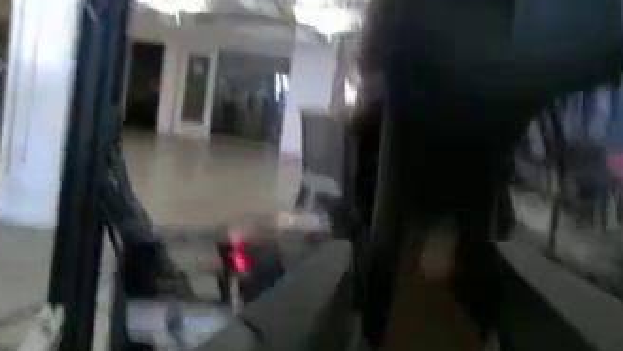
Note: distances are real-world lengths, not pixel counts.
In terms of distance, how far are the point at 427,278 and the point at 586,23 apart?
4.7cm

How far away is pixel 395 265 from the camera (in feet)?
0.323

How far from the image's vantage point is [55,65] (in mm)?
3967

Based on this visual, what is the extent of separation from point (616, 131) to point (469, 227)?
0.852 meters

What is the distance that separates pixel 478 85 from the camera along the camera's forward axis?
91 millimetres

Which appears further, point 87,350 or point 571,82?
point 87,350

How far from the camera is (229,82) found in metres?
4.702

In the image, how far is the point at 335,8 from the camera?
448.0 cm

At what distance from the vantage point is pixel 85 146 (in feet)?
1.872

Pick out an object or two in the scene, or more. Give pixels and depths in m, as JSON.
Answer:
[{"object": "knife", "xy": [420, 329], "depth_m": 0.100}]

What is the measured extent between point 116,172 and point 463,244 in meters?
0.518

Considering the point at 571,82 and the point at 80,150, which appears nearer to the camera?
the point at 571,82

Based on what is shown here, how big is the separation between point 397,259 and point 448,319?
1.4cm

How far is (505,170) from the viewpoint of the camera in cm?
9.6

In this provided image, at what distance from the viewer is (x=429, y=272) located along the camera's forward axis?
0.322ft

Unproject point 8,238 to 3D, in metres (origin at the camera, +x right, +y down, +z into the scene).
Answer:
(-1.804, 0.377, 3.836)

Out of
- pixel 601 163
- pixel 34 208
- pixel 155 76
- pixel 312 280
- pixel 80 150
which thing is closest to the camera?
pixel 312 280

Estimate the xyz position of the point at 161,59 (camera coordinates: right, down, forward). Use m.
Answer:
(-1.128, -0.883, 4.750)
